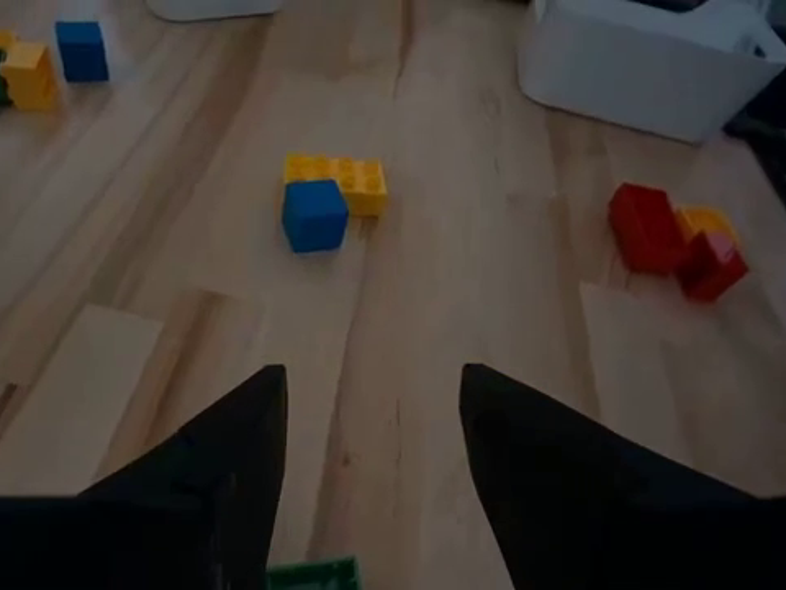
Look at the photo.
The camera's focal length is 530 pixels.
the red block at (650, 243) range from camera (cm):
33.6
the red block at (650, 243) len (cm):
6.8
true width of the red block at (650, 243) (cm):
4.0
